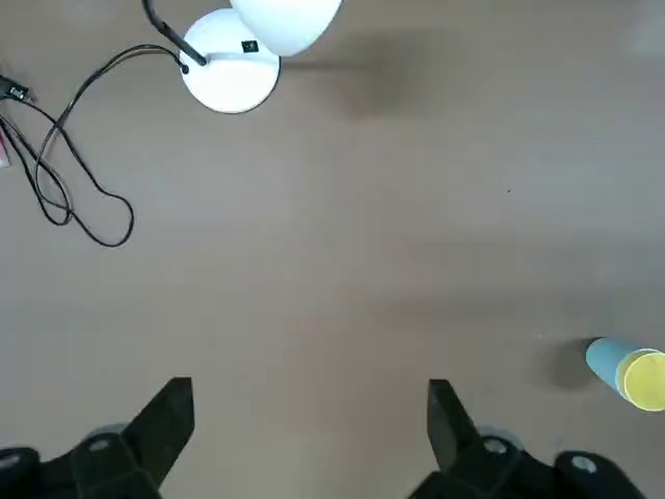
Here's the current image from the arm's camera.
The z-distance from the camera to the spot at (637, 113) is 57.0 centimeters.
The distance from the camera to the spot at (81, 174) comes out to 59.3 centimeters.
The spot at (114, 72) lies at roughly 57.8 centimeters from the camera.
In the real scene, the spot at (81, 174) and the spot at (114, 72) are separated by 15.6 centimeters, point to point.
